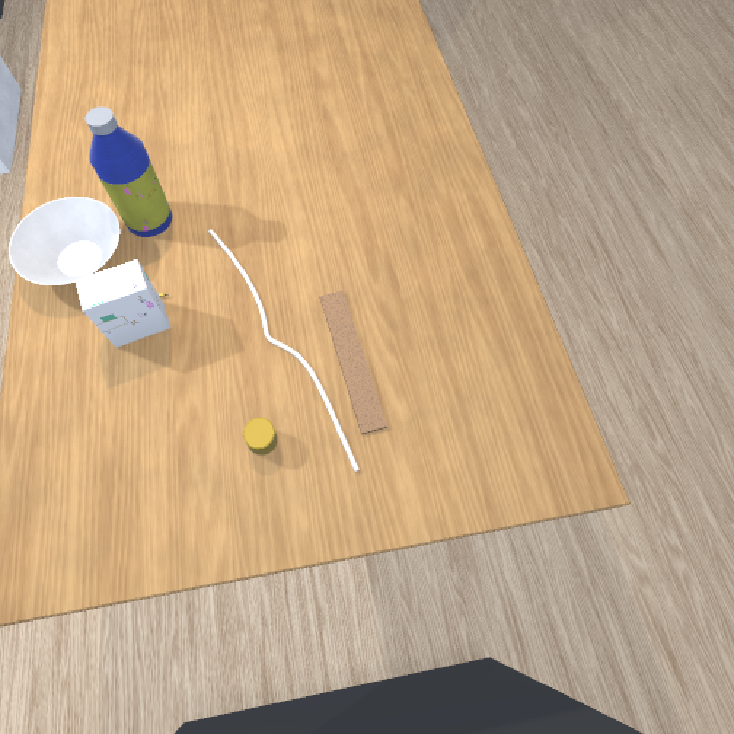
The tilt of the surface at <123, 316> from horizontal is 90°.
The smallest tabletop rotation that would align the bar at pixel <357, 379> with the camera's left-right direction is 73°.
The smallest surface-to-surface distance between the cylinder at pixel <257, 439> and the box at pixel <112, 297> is 17.2 cm.
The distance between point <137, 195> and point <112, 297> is 15.7 cm.
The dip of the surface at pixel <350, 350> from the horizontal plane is 0°.
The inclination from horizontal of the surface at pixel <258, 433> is 0°.
